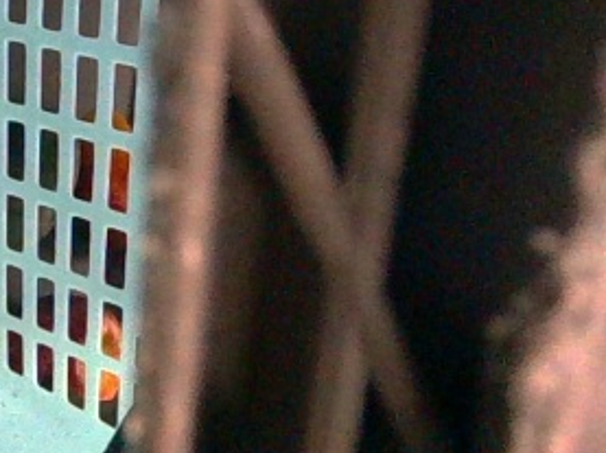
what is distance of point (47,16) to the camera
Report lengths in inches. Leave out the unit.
10.2
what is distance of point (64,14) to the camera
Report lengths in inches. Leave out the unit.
10.1
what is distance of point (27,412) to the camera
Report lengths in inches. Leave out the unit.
12.4
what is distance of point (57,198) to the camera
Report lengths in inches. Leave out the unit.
11.0
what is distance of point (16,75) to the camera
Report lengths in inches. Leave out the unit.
10.8
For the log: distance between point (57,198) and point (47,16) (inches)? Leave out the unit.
2.3
